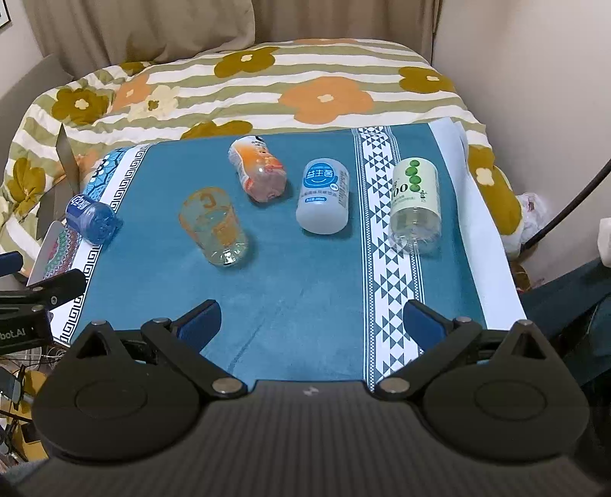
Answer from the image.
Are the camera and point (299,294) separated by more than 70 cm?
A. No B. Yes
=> A.
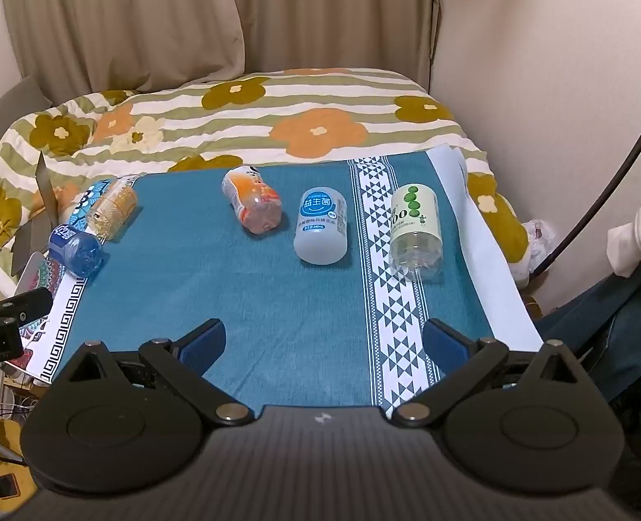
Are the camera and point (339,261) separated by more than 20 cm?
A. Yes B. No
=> A.
